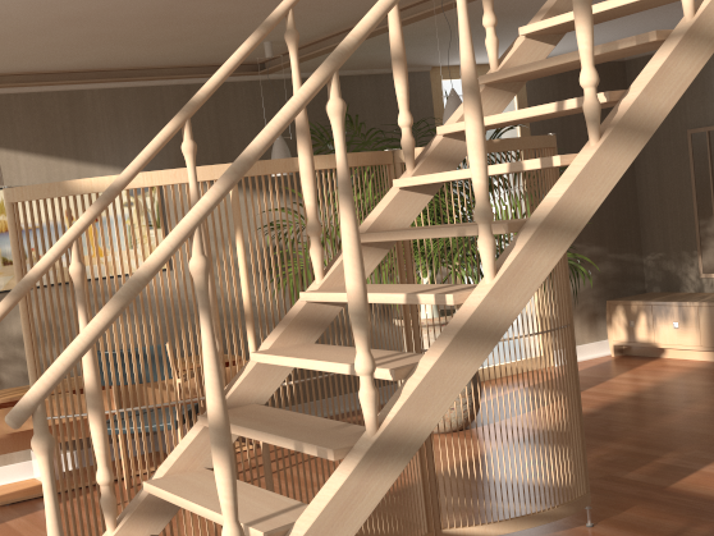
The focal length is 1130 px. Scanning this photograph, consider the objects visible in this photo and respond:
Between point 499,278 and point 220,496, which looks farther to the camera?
point 499,278

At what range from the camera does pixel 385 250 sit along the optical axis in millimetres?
3975

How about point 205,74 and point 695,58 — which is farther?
point 205,74

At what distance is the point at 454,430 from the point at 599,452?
43.5 inches

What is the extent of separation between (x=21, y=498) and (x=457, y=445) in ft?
8.26

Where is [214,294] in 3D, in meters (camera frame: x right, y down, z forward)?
(-0.46, 0.09, 3.64)

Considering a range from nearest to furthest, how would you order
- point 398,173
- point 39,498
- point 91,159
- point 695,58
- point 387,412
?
point 387,412 → point 695,58 → point 398,173 → point 39,498 → point 91,159

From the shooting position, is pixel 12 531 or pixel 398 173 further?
pixel 12 531

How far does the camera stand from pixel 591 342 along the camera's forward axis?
9311 mm

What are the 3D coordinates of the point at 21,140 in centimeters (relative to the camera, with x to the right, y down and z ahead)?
(-206, -78, 690)

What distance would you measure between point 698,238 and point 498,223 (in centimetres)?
627

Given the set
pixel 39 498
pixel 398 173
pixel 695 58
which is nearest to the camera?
pixel 695 58

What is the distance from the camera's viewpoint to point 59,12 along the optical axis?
516 cm

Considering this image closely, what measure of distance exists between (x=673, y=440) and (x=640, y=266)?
3.63 metres

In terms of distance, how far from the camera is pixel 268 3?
5582 mm

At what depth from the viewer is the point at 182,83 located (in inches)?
294

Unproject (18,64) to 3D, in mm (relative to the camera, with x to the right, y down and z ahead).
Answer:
(-1949, -1171, 6497)

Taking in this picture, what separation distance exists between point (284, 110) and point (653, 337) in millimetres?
6638

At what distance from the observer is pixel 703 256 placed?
905 centimetres

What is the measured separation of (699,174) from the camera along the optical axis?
29.5ft

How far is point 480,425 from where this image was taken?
7098 mm

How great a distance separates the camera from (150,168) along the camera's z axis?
24.1 ft

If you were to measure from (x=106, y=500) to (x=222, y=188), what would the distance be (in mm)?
1286
